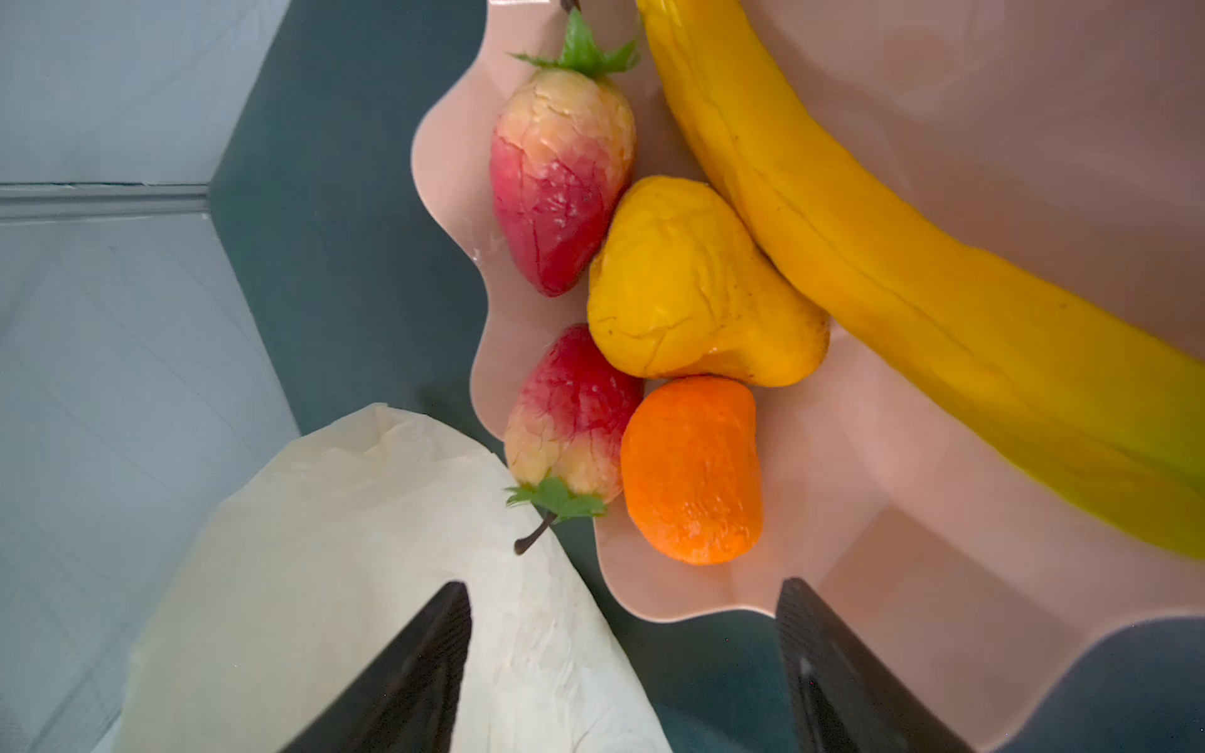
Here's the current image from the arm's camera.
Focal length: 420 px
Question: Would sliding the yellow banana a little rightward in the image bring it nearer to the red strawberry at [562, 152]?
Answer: No

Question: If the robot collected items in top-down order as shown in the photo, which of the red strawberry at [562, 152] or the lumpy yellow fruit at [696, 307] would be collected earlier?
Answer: The red strawberry

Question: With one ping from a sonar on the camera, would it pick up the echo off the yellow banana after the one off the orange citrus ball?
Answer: No

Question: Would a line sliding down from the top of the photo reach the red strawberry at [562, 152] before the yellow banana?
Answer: Yes

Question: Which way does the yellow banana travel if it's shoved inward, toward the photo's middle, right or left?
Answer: Left

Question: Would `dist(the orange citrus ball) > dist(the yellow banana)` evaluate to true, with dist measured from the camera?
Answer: Yes

